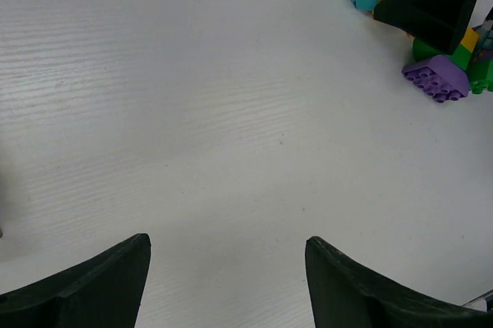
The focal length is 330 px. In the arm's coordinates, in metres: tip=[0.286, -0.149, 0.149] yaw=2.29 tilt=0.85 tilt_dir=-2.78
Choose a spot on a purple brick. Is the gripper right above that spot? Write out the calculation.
Purple brick: pixel (436, 77)
Where the gripper would land: (173, 210)
Offset right in the image ≈ 0.250 m
Offset up in the image ≈ 0.124 m
Image right, in the arm's axes = (cos(yaw), sin(yaw)) = (cos(2.29), sin(2.29)) = (-0.659, 0.752)
Image up, in the arm's axes = (-sin(yaw), cos(yaw)) = (-0.752, -0.659)
Move = offset right × image right + offset up × image up = 0.250 × (-0.659, 0.752) + 0.124 × (-0.752, -0.659) = (-0.258, 0.106) m
New position = tip + move = (0.286, -0.149) + (-0.258, 0.106) = (0.028, -0.043) m
Length of the move = √((-0.258)² + 0.106²) = 0.279 m
Lined up (within 0.02 m)? 0.279 ≥ 0.02, so no
